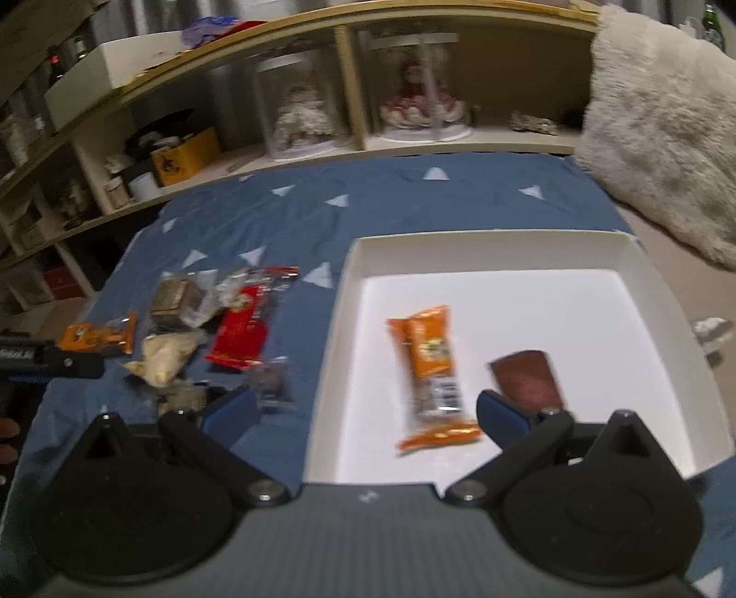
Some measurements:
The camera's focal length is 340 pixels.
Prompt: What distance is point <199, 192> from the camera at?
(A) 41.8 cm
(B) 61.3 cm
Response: B

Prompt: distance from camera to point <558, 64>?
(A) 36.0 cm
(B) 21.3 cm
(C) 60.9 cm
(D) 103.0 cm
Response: C

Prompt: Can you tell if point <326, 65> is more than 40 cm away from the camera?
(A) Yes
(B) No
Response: A

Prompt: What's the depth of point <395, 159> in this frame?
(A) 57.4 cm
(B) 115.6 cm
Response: A

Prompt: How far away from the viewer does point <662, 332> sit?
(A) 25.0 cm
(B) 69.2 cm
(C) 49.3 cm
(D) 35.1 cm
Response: A

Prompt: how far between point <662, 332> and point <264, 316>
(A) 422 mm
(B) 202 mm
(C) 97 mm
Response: A

